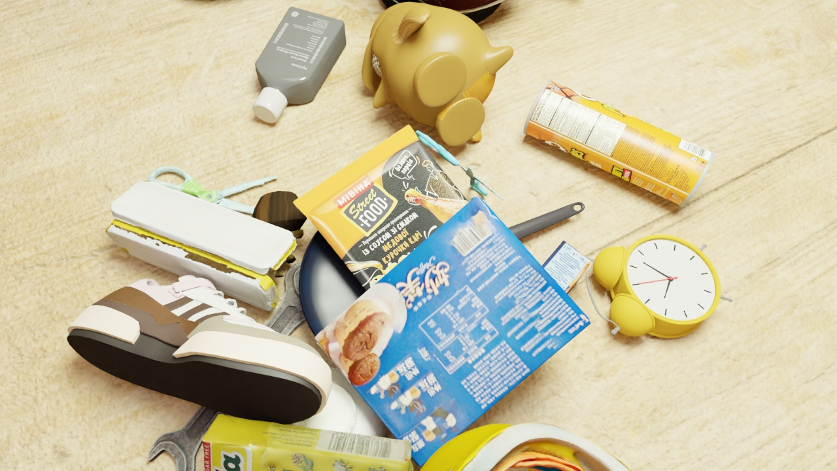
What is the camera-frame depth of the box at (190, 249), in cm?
66.7
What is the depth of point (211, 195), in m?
0.72
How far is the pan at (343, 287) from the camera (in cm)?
68.0
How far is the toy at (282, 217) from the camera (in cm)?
69.0
